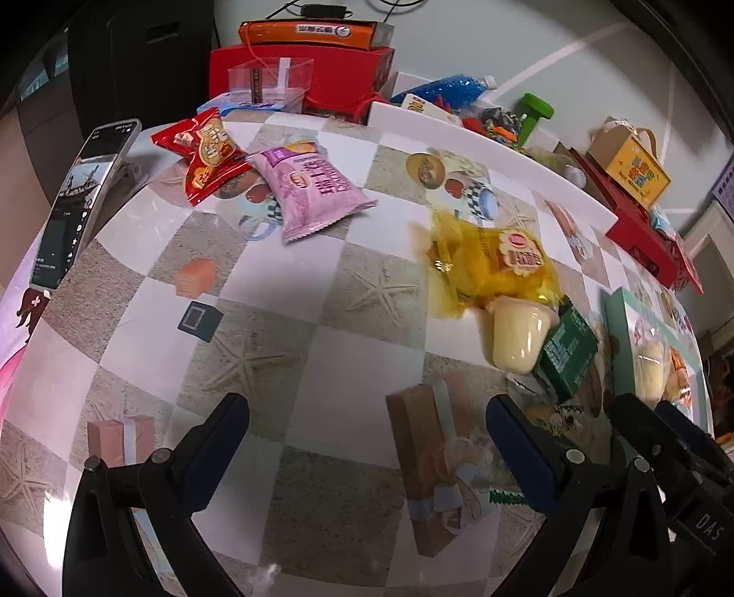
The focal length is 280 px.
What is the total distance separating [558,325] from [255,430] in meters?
0.20

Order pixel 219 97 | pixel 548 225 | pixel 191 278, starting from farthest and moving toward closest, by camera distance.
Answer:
1. pixel 219 97
2. pixel 548 225
3. pixel 191 278

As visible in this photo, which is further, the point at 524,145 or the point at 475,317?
the point at 524,145

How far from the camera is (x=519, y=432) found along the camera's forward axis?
7.8cm

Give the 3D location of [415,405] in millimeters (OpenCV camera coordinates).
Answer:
(26, 46, 141)

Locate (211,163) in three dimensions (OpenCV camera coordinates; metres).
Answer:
(-0.119, -0.118, 0.172)

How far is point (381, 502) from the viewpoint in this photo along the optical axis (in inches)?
4.47

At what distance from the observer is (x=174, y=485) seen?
5.4 centimetres

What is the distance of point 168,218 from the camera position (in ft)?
0.55

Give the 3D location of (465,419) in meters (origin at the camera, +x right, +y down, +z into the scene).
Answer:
(0.055, 0.057, 0.142)

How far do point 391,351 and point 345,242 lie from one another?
8.2 cm

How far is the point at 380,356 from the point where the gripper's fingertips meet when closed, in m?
0.03

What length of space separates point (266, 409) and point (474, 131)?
50.5 centimetres

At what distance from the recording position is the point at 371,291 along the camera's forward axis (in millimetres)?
171

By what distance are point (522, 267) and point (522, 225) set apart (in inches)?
4.84

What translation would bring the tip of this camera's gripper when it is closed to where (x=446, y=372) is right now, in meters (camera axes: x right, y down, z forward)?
(0.046, -0.003, 0.023)

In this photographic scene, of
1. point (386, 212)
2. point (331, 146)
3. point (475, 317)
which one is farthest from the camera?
point (331, 146)

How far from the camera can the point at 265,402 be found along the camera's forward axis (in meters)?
0.13

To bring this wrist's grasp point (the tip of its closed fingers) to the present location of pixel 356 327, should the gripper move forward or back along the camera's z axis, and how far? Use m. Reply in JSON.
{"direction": "forward", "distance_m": 0.026}

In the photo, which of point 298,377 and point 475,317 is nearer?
point 298,377

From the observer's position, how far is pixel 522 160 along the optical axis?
0.28 m

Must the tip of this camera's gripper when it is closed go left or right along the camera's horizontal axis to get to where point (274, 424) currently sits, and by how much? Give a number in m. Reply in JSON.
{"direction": "left", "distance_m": 0.043}

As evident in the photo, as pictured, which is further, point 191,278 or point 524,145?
point 524,145

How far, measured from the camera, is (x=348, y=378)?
0.14 metres

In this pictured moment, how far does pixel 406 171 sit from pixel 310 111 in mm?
289

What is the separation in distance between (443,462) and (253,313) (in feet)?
0.42

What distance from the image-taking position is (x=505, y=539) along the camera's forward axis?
108 mm
